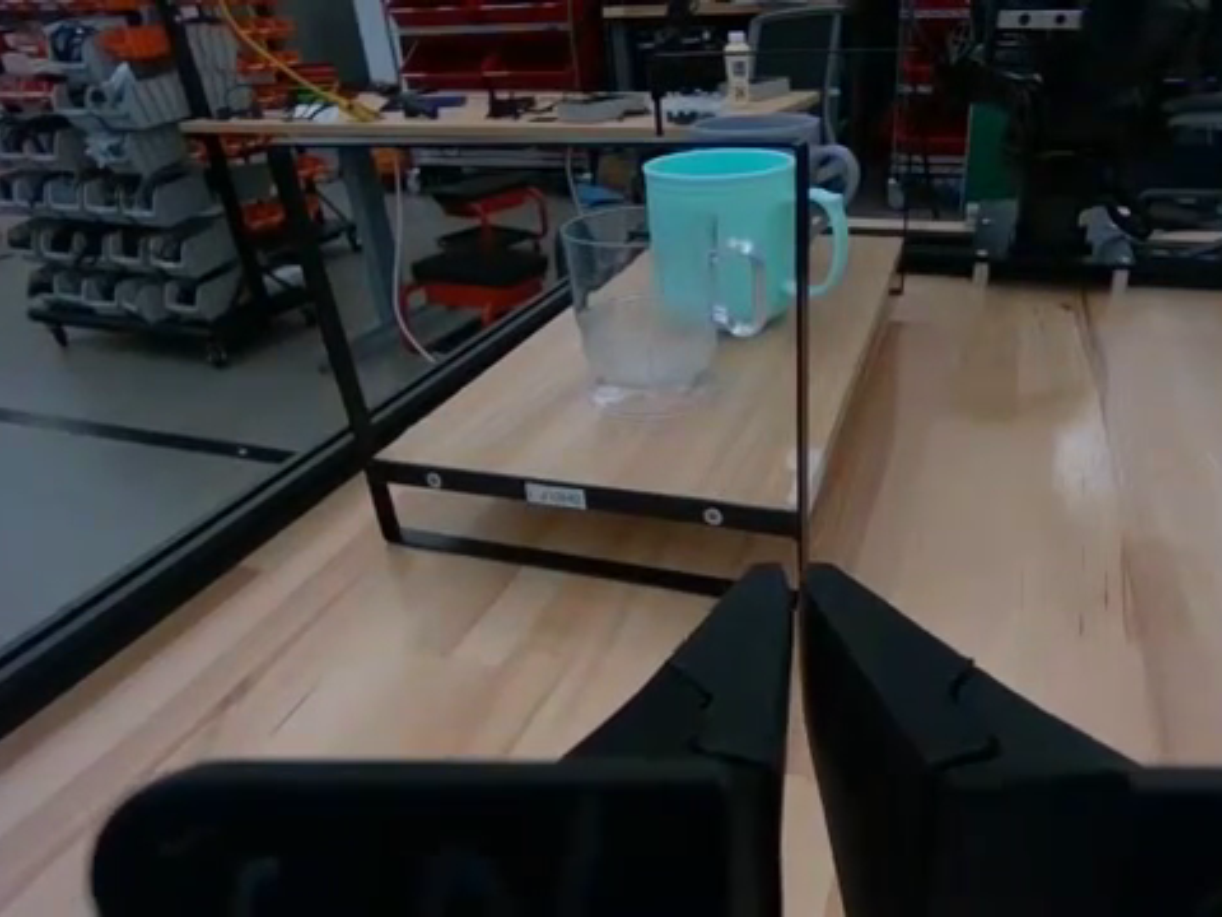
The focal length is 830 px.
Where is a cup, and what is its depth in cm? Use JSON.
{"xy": [650, 332], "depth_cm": 44.2}
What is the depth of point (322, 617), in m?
0.35
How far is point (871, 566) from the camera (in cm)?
37.3
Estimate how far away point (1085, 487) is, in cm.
42.4
